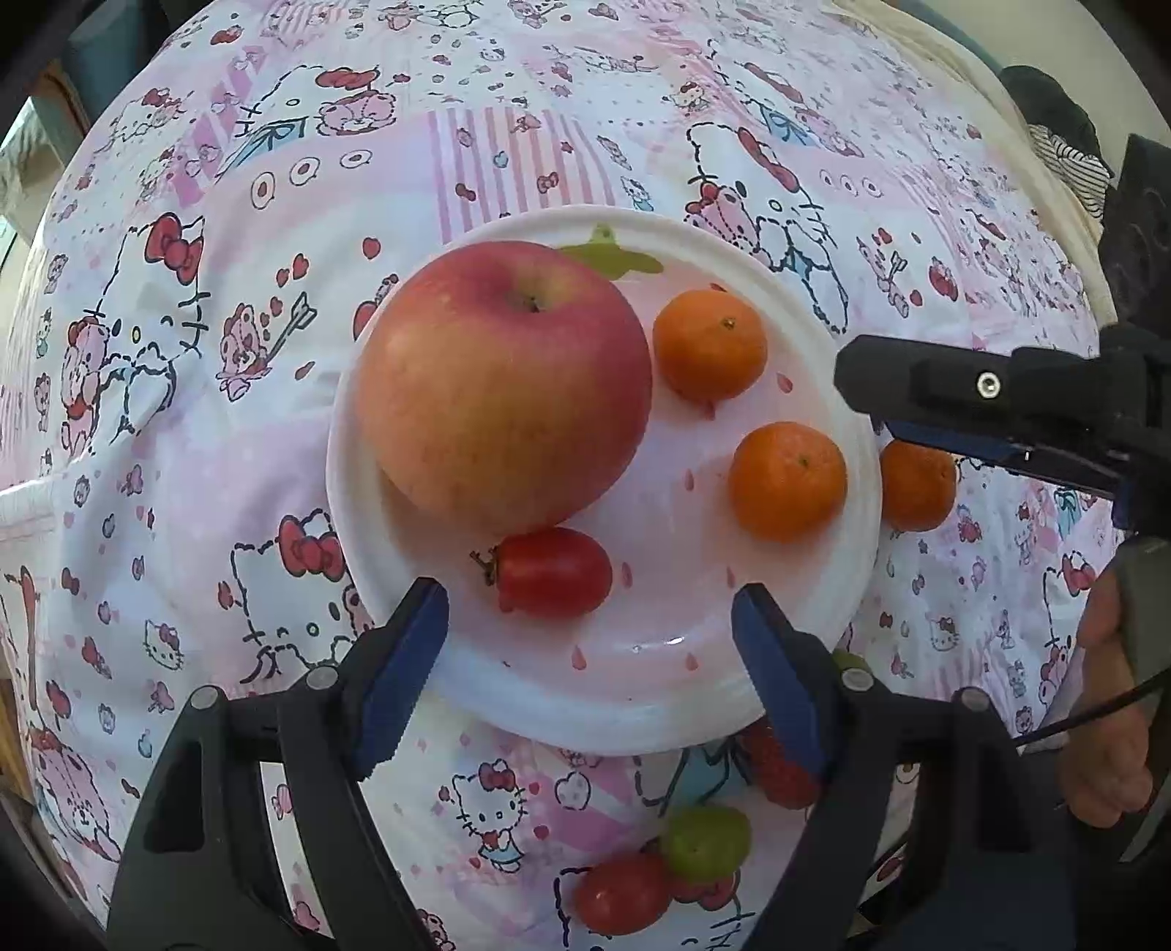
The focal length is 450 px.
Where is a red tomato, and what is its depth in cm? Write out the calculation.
Location: (550, 573)
Opposite edges: (496, 586), (609, 562)
Size in pixels = √((609 − 496)² + (586 − 562)²) = 116 px
Real size ≈ 3.5 cm
Depth = focal length × real size ÷ size in pixels = 450 × 3.5 ÷ 116 = 13.6 cm
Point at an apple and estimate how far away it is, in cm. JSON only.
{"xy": [502, 407], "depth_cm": 8.8}
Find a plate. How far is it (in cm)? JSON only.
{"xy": [648, 675], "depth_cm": 13.5}
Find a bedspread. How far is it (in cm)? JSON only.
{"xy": [294, 153], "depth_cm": 13.3}
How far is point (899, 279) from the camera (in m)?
0.204
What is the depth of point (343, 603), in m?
0.122
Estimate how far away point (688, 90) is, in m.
0.202
